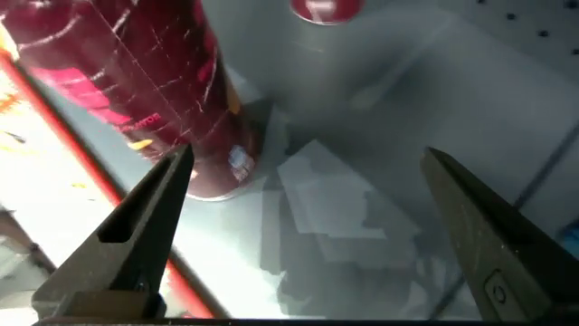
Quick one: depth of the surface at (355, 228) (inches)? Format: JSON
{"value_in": 7.9}
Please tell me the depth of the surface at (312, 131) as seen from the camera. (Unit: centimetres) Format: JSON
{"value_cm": 22.9}
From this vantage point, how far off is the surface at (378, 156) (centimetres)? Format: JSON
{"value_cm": 22.0}
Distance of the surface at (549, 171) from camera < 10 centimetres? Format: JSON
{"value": false}
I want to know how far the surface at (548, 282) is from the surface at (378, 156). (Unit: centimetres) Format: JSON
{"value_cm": 15.9}
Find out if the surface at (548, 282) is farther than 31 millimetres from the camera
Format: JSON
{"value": true}
